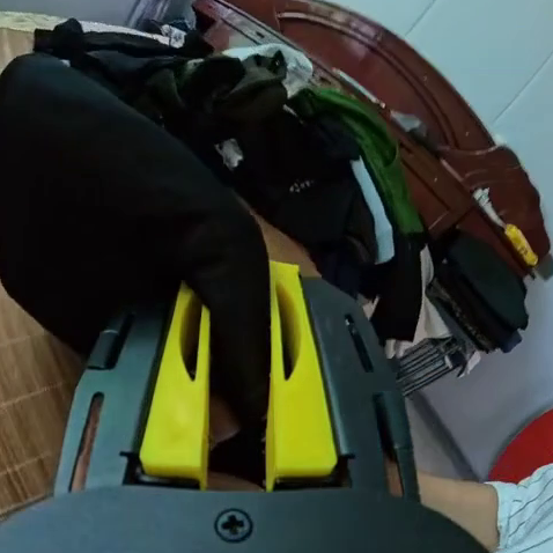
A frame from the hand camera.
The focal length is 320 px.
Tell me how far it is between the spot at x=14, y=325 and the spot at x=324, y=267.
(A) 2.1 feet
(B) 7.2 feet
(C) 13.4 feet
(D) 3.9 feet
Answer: (D)
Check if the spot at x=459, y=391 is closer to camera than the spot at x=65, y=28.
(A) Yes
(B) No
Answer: (B)
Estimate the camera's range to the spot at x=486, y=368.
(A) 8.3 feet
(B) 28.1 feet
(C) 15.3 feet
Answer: (A)
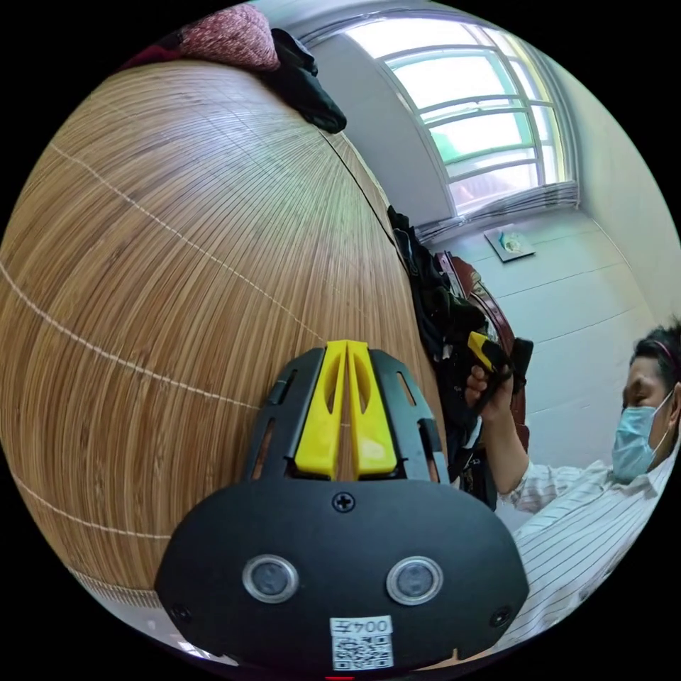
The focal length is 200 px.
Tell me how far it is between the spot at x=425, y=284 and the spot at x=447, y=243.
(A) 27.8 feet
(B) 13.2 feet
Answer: (B)
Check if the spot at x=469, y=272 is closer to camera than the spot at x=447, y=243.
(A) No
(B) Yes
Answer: (B)
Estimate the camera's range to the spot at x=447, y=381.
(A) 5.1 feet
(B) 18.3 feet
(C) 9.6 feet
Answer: (A)
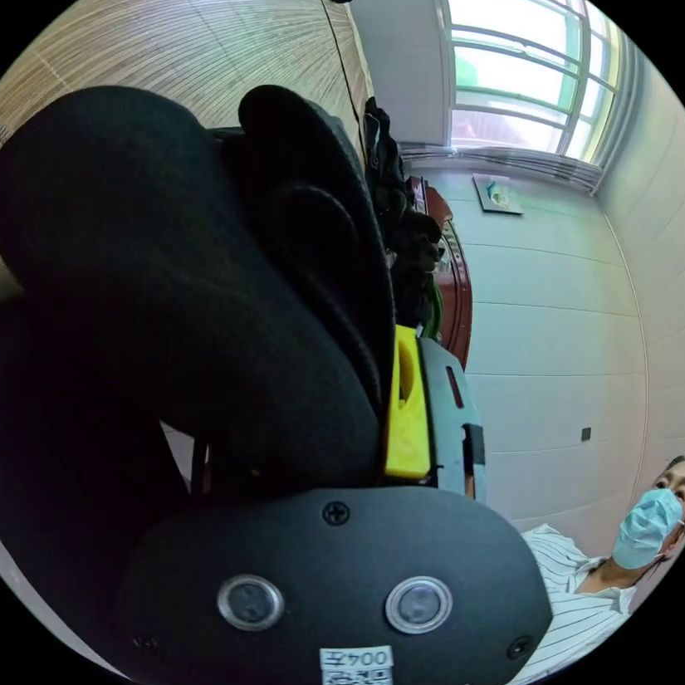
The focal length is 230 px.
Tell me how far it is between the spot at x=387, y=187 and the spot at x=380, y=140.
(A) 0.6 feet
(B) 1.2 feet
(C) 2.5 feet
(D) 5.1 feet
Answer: (B)
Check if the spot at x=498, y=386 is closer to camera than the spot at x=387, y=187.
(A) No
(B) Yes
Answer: (A)
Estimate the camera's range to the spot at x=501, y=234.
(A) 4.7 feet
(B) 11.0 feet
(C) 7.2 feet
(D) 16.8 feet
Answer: (B)
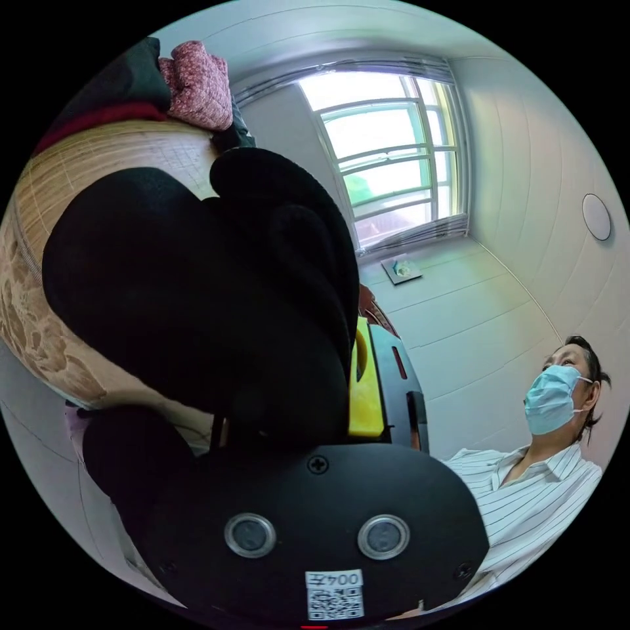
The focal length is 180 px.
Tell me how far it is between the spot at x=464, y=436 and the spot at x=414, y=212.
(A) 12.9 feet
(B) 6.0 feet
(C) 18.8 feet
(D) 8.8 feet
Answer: (C)
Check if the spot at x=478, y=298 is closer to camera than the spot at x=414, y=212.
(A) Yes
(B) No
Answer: (A)
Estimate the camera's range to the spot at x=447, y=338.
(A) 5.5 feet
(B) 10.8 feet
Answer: (B)
